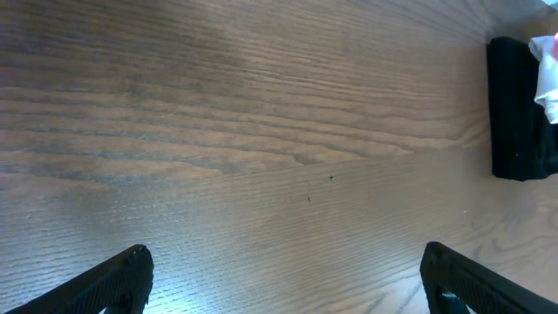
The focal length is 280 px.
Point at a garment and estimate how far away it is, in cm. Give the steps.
Position in the image: (524, 135)
Opposite edges: (519, 41), (526, 179)
Span in the image = sqrt((526 - 519)^2 + (179 - 41)^2) = 138 px
Actual span: about 26.0 cm
Depth = focal length * actual span / span in the image = 280 * 26.0 / 138 = 52.8 cm
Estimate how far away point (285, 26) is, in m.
0.297
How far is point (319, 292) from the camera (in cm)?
31.0
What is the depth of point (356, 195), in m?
0.345
